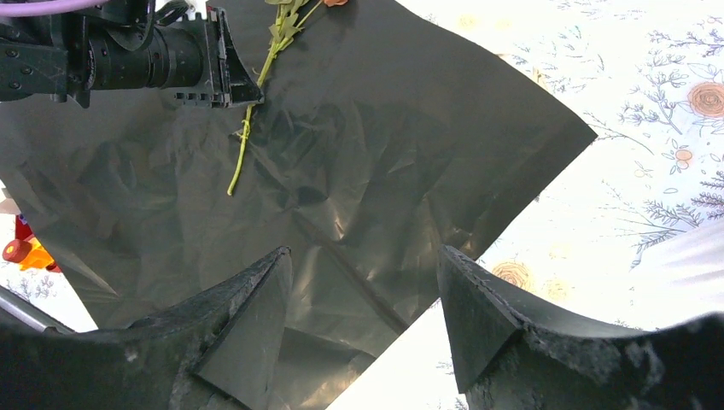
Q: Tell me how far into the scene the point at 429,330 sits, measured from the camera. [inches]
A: The estimated depth of the point at 429,330 from the camera is 13.9 in.
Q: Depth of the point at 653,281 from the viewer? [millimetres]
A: The point at 653,281 appears at a camera distance of 320 mm.
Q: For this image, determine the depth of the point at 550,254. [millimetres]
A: In this image, the depth of the point at 550,254 is roughly 347 mm.
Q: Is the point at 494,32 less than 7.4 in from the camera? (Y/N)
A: N.
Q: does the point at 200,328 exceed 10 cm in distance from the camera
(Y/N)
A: N.
